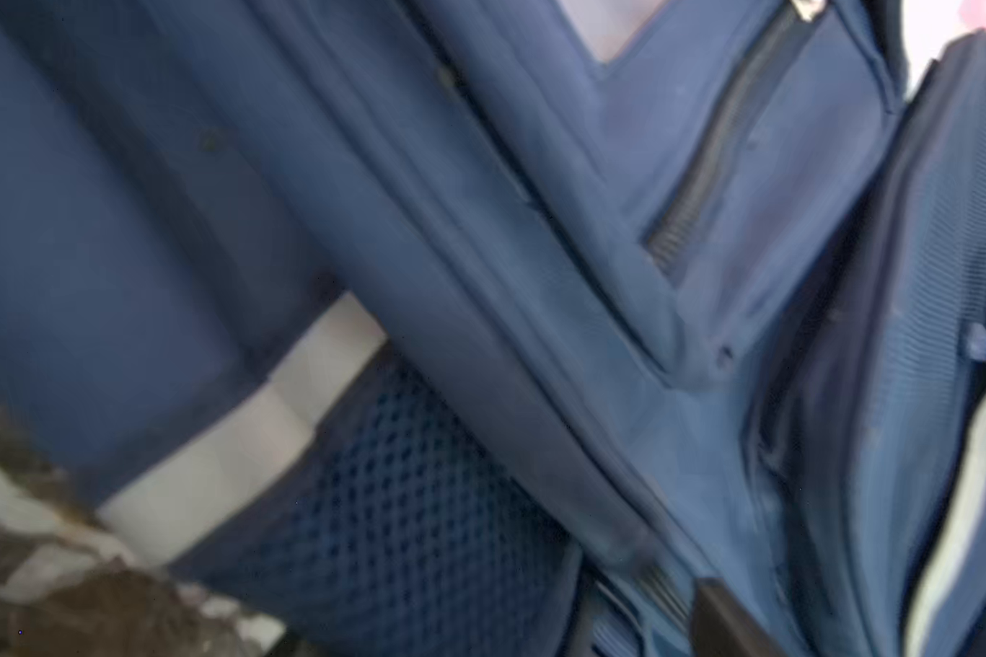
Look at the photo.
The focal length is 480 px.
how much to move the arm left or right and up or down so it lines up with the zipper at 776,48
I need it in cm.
6.3 cm right / 9.2 cm up

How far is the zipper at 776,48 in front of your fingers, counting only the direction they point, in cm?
7.0 cm

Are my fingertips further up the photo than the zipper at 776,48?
no

